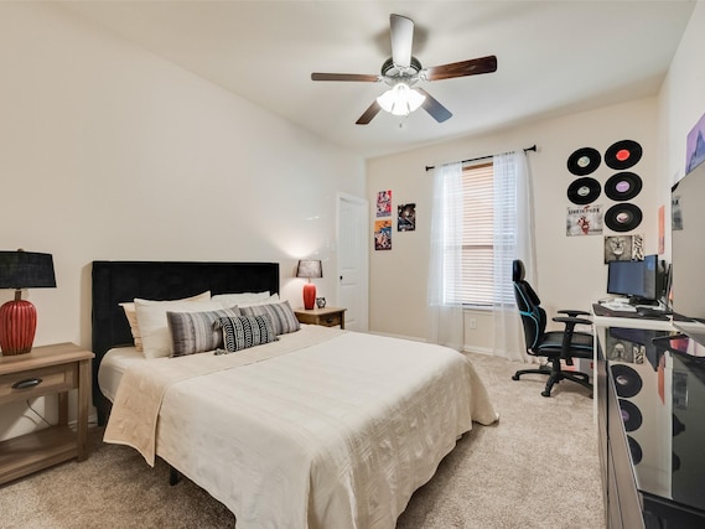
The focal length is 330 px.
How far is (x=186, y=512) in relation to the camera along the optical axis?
1.58 metres

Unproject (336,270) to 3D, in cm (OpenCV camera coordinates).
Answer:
(-21, 9, 450)

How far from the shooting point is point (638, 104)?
3.13m

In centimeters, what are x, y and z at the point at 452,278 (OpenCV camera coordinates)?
(133, 18, 426)

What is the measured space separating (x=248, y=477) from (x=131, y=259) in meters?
2.06

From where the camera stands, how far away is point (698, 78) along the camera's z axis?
6.39 ft

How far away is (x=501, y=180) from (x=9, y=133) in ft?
13.9

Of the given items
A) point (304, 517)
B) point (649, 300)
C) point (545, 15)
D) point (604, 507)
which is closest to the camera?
point (304, 517)

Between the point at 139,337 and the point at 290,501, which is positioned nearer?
the point at 290,501

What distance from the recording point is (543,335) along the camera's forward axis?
291 cm

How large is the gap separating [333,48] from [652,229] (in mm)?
3402

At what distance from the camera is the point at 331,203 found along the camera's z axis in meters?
4.43

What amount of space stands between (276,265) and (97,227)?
1561 mm

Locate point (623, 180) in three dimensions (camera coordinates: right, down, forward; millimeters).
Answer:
(2764, -856, 3196)

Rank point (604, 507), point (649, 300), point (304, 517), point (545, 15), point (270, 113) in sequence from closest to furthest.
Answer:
point (304, 517)
point (604, 507)
point (545, 15)
point (649, 300)
point (270, 113)

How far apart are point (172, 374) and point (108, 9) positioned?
242cm

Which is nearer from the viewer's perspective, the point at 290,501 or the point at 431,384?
the point at 290,501

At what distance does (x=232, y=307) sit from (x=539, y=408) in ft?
8.37

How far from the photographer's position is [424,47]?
2.47 meters

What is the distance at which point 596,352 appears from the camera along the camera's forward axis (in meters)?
2.24

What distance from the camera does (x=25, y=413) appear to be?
2143 mm

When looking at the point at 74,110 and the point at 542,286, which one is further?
the point at 542,286

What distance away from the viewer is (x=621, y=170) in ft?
10.6
